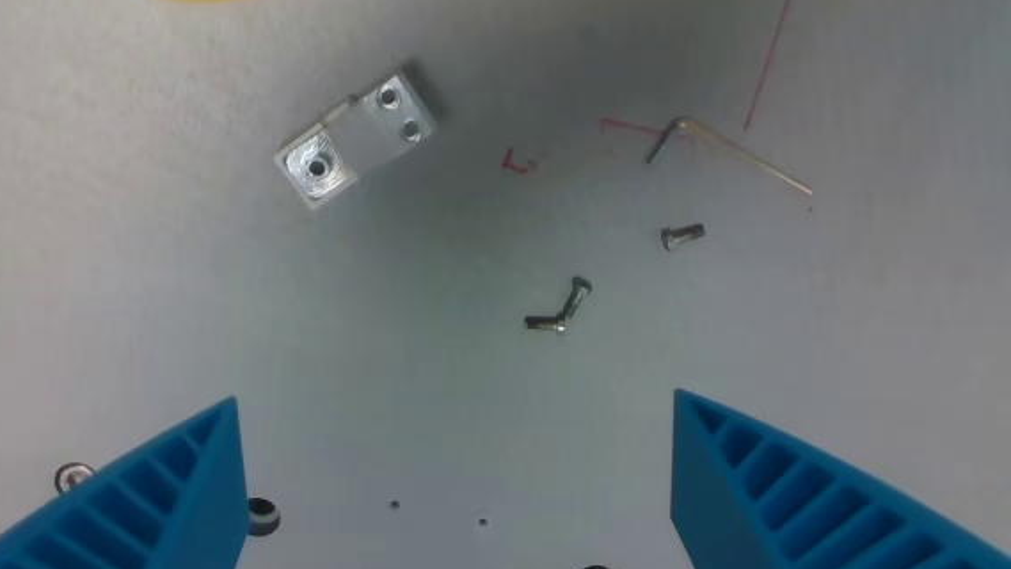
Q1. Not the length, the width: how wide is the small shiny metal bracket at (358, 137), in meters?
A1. 0.023 m

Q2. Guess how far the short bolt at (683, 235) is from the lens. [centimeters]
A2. 38.2 cm

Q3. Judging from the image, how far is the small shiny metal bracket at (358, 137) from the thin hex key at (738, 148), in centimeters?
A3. 13.2 cm

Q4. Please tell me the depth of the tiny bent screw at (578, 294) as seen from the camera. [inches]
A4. 15.4 in

